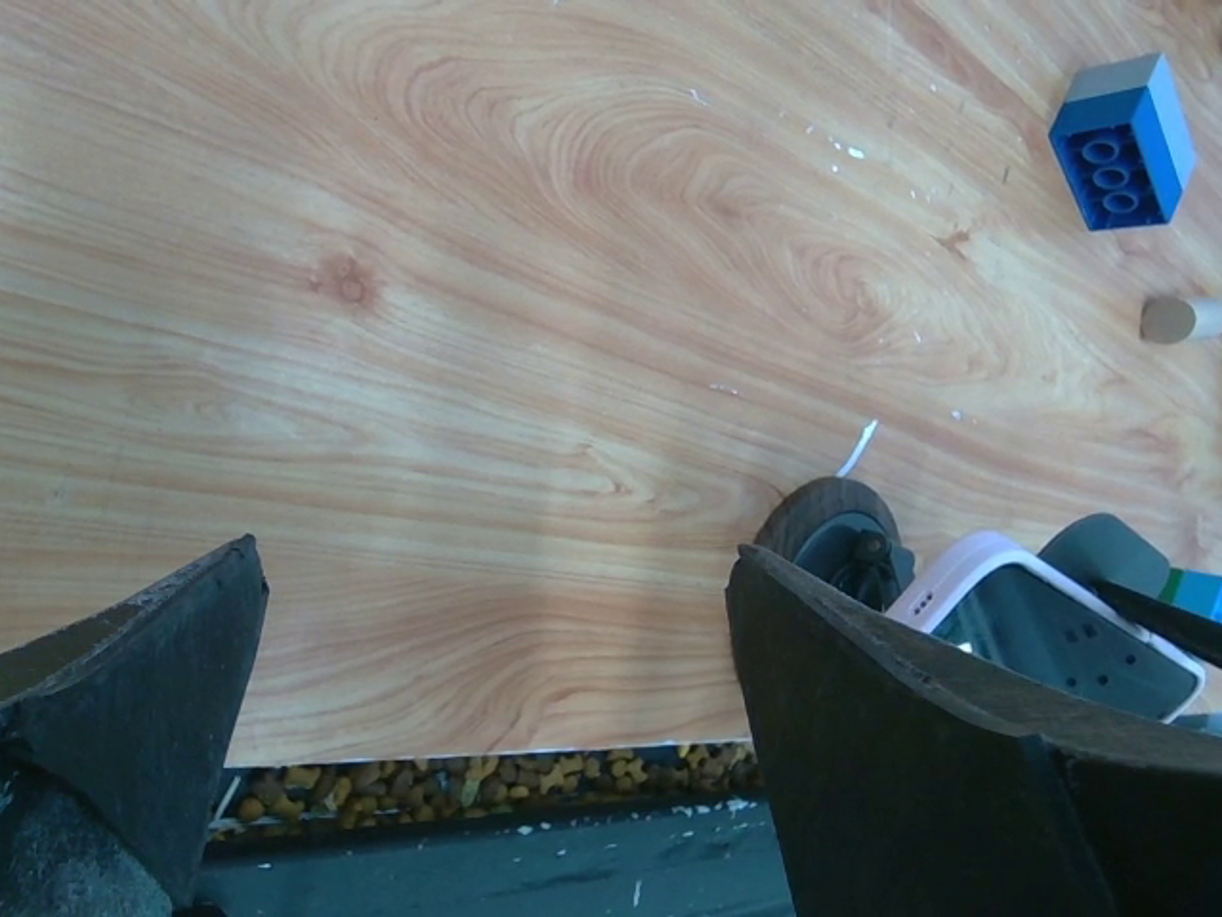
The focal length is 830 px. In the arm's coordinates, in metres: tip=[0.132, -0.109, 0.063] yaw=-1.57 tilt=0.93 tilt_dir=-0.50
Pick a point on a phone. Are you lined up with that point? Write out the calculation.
Phone: at (995, 602)
Where the gripper would land if lowered straight down: (358, 514)
Error right in the picture ~ 0.126 m
Error up in the picture ~ -0.018 m
Picture right, in the arm's axes = (cos(yaw), sin(yaw)) = (cos(-1.57), sin(-1.57)) = (0.001, -1.000)
Picture up, in the arm's axes = (-sin(yaw), cos(yaw)) = (1.000, 0.001)
Move = error right * picture right + error up * picture up = 0.126 * (0.001, -1.000) + (-0.018) * (1.000, 0.001) = (-0.018, -0.126) m
Goal = tip + move = (0.132, -0.109) + (-0.018, -0.126) = (0.114, -0.235) m
Length of the move = sqrt((-0.018)**2 + (-0.126)**2) = 0.127 m
Lined up (within 0.02 m)? 0.127 >= 0.02, so no
